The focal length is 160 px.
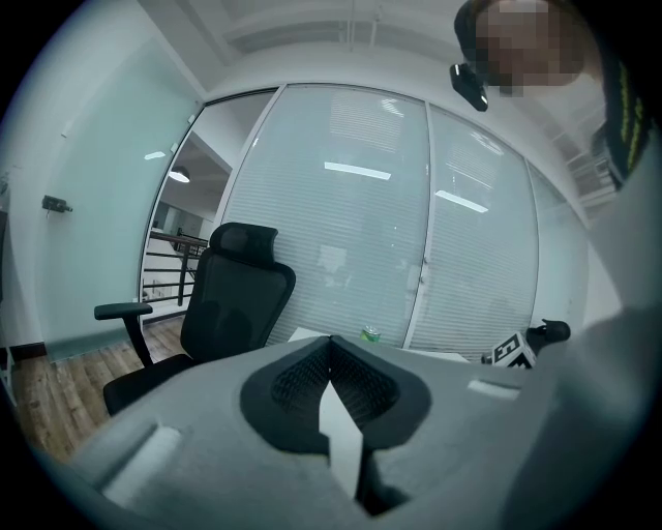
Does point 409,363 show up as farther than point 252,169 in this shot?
No

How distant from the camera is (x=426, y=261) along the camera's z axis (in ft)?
2.220

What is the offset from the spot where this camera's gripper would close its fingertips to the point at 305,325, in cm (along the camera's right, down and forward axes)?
(-13.0, 25.4, 59.7)

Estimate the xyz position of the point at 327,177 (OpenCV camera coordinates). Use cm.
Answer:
(-2.0, -42.8, 74.0)

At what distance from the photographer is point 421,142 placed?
72.4 centimetres

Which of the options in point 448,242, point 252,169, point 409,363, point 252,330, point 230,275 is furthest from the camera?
point 252,169

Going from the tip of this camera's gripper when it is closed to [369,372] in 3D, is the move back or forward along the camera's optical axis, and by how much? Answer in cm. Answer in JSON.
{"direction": "back", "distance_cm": 4.1}

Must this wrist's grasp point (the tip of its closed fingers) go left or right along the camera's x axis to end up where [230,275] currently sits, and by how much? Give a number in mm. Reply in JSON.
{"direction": "left", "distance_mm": 446}

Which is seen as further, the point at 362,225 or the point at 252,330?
the point at 362,225

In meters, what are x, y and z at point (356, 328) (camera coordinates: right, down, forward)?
(0.117, 0.316, 0.692)

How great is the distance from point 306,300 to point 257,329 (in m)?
0.256

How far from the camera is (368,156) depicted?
2.408ft

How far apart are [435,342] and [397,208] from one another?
0.708m

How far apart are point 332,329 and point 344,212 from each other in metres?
0.559

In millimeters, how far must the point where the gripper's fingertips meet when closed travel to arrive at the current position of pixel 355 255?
616

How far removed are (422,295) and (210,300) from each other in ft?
3.172

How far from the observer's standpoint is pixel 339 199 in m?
0.730

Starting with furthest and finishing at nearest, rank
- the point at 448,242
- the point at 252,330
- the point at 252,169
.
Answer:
the point at 252,169 > the point at 448,242 > the point at 252,330

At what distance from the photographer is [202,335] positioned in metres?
0.528

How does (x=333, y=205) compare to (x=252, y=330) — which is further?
(x=333, y=205)

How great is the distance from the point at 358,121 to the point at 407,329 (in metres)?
1.197

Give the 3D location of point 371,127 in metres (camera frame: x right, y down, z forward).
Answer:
(0.241, -0.795, 0.745)

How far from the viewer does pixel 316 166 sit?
2.452 feet

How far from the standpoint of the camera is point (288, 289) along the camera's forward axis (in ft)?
1.934

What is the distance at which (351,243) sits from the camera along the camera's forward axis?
716 mm

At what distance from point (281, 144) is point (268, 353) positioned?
1.044 m

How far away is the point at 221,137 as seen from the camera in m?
1.439
